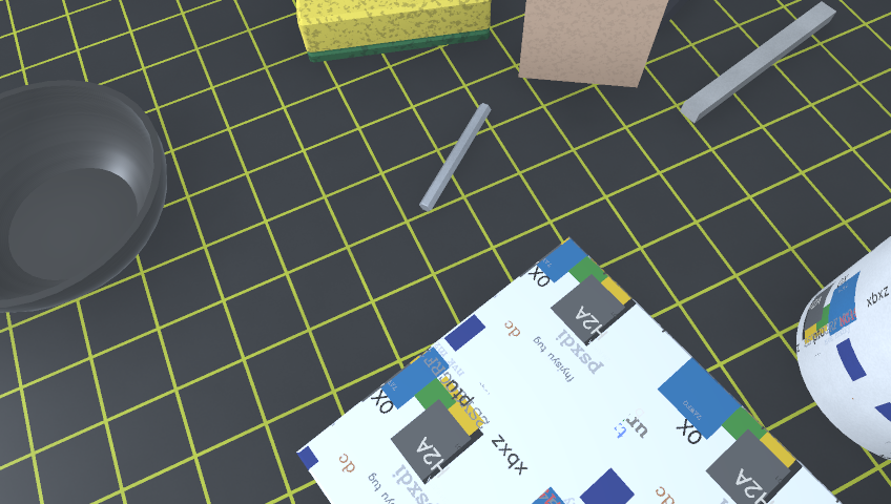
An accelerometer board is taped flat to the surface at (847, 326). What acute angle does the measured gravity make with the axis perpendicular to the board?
Approximately 90°
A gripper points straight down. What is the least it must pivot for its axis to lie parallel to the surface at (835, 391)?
Approximately 1°
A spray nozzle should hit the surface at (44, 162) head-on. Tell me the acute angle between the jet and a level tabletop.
Approximately 54°
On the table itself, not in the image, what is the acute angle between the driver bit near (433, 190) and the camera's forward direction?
Approximately 31°
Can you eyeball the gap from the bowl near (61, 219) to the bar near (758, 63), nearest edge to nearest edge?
Approximately 228 mm
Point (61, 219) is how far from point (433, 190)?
Approximately 163 mm
